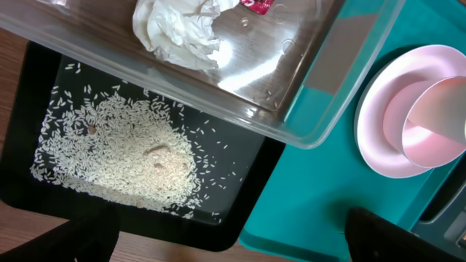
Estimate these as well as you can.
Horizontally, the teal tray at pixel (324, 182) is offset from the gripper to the right.
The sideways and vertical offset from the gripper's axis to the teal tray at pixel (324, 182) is 13.5cm to the right and 15.0cm down.
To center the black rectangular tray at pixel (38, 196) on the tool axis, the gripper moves 23.1cm to the left and 11.9cm down.
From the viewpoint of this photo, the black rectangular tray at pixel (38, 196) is 27.6cm away.
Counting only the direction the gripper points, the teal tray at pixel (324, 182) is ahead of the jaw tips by 21.2cm.
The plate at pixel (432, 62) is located 35.8cm from the end effector's fingertips.
